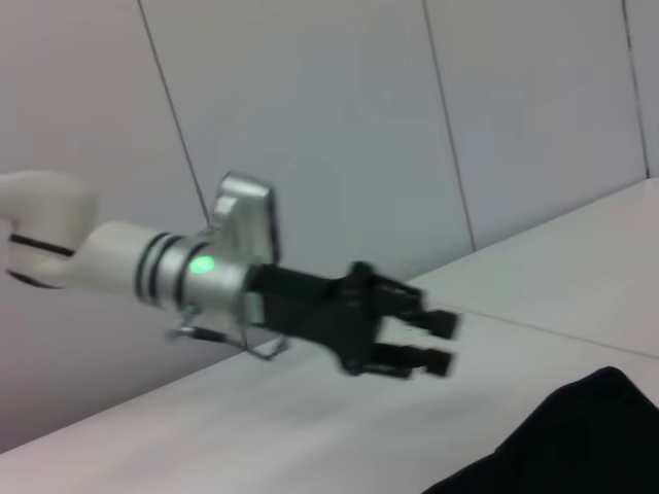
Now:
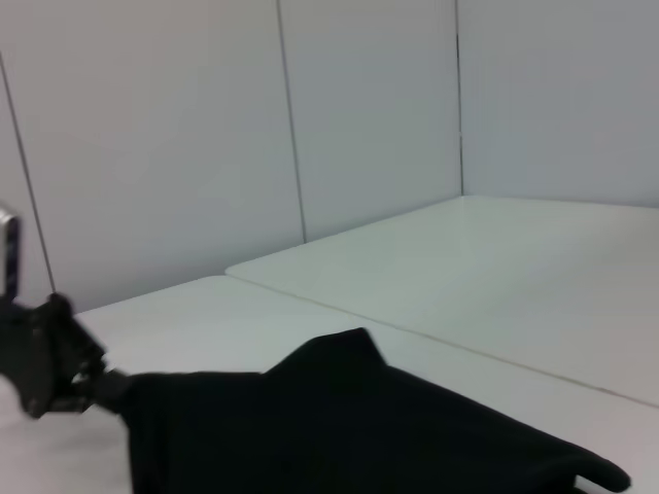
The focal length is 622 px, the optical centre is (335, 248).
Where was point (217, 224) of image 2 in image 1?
[383, 242]
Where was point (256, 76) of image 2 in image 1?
[408, 88]
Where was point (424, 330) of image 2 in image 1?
[634, 346]
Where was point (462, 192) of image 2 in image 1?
[648, 175]
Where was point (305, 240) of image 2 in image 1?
[474, 248]
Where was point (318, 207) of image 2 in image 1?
[485, 212]
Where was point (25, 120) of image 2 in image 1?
[200, 167]
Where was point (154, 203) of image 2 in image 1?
[322, 229]
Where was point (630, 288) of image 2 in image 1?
out of view
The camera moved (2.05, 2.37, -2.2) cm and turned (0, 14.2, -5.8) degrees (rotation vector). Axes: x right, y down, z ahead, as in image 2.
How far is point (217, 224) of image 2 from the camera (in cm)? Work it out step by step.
Same point in image 1: (383, 242)
Lens distortion: small
With the camera's turn undone = (383, 242) rotated by (0, -14.2, 5.8) degrees = (228, 239)
Shift in y = 239 − 224 = 15 px
Pixels from centre = 239 − 248 = -9 px
Depth = (focal length × move down − pixels from centre × move ahead) / shift = (622 × 2.37 − (-9) × (-2.2)) / 15 = (1474.14 − 19.8) / 15 = 1454.34 / 15 = 97.0 cm
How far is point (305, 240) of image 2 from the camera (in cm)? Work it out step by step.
Same point in image 1: (474, 248)
Lens distortion: small
With the camera's turn undone = (474, 248) rotated by (0, -14.2, 5.8) degrees = (317, 254)
Shift in y = 254 − 240 = 14 px
Pixels from centre = 254 − 248 = 6 px
Depth = (focal length × move down − pixels from centre × move ahead) / shift = (622 × 2.37 − 6 × (-2.2)) / 14 = (1474.14 − (-13.2)) / 14 = 1487.34 / 14 = 106.2 cm
